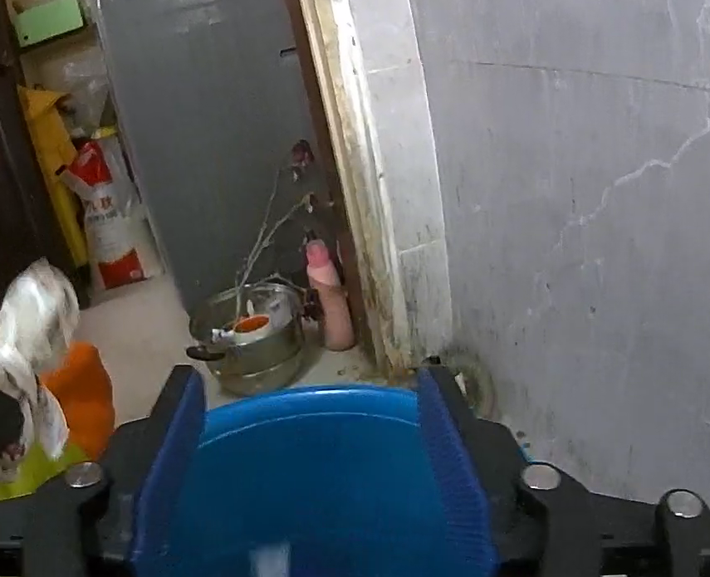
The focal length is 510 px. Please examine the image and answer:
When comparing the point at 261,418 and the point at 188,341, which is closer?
the point at 261,418

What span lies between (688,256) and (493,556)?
0.417 meters

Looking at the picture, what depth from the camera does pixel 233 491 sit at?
0.339m

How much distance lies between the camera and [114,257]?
1.499 m

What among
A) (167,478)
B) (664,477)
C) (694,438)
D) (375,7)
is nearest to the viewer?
(167,478)

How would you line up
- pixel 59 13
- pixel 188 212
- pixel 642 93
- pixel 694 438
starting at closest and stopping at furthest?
1. pixel 642 93
2. pixel 694 438
3. pixel 188 212
4. pixel 59 13

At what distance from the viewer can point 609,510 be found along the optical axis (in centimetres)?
7.7

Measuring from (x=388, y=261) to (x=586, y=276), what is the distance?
1.235 ft

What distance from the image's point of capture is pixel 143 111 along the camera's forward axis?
36.60 inches

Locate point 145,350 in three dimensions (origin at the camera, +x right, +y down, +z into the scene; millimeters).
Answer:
(-520, 163, 1199)

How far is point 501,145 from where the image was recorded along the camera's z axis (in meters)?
0.605

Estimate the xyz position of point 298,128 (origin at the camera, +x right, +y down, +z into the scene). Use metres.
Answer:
(-0.120, -0.347, 1.065)

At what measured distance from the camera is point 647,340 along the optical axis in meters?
0.461

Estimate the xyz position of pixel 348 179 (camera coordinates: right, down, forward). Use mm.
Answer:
(-10, -172, 799)

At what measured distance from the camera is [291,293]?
102.4cm

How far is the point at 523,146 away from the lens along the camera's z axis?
0.561m

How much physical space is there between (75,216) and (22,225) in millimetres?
206

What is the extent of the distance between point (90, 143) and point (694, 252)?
5.189 feet

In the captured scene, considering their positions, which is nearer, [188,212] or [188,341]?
[188,212]

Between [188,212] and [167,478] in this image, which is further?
[188,212]

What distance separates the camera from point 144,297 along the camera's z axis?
1447mm

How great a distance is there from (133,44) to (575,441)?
41.19 inches

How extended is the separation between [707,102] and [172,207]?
0.984 metres
